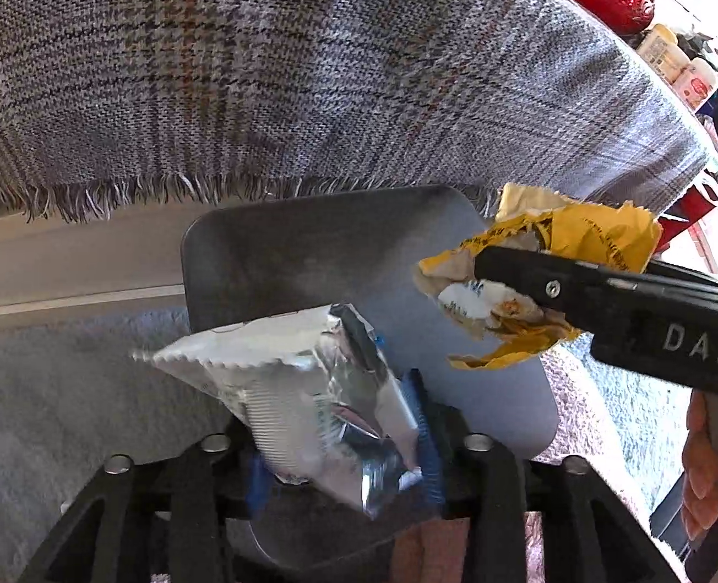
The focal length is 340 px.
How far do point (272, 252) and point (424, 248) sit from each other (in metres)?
0.090

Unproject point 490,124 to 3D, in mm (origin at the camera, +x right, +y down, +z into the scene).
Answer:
(77, -97, 170)

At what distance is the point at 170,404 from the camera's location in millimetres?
315

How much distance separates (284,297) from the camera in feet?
0.544

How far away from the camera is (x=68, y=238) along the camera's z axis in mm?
206

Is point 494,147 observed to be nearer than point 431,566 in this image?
Yes

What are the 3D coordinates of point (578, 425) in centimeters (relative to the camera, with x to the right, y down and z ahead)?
(21.9, 13.2, 26.7)

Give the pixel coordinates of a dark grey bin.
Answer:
(305, 248)

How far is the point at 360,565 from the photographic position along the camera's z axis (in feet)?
0.958

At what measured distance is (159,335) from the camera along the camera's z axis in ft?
1.109

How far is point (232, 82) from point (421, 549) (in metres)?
0.382

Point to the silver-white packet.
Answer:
(305, 397)

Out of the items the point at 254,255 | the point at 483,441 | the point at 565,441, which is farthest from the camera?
the point at 565,441

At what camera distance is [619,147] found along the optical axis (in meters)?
0.197

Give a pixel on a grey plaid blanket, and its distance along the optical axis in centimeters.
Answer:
(294, 77), 12.2 centimeters

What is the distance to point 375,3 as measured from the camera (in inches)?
3.70

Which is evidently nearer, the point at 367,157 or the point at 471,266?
the point at 471,266

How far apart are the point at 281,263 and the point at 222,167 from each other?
62 millimetres

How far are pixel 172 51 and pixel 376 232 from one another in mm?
144

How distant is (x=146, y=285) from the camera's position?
31.3cm
